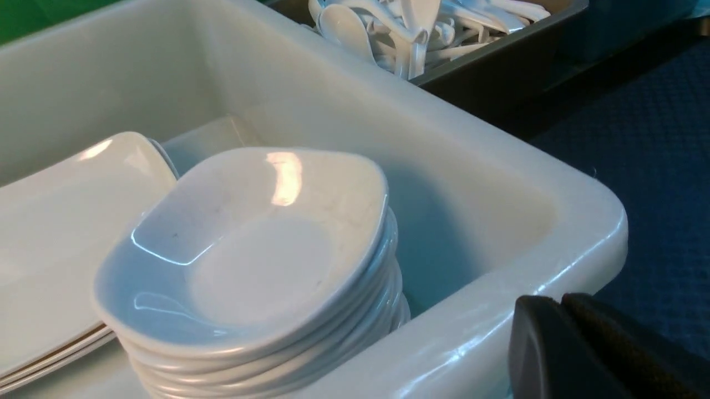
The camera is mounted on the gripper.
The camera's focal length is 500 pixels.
Q1. Could you estimate how far pixel (335,167) is from the camera?
[a] 11.7cm
[b] 25.2cm
[c] 17.2cm
A1. b

Q2. Okay, pixel (426,114) versus pixel (466,310): which one's closer to the camera?
[a] pixel (426,114)
[b] pixel (466,310)
A2. b

Q3. From the camera's point of view, is pixel (366,243) more than 30cm away?
[a] Yes
[b] No
A3. b

Q4. From pixel (466,310), how far is pixel (335,167)?
[a] 12.1cm
[b] 25.5cm
A4. a

Q5. Identify whichever of pixel (183,313) and pixel (546,100) lies farther from the camera.
[a] pixel (183,313)
[b] pixel (546,100)
A5. b

Q6. Distance, pixel (426,114) to pixel (366,243)?
[a] 7.5cm
[b] 4.2cm
A6. a

Q7. What's the z-distance of pixel (413,88) from the camera?
[a] 6.1cm
[b] 3.0cm
[c] 26.4cm
[d] 12.7cm
A7. c

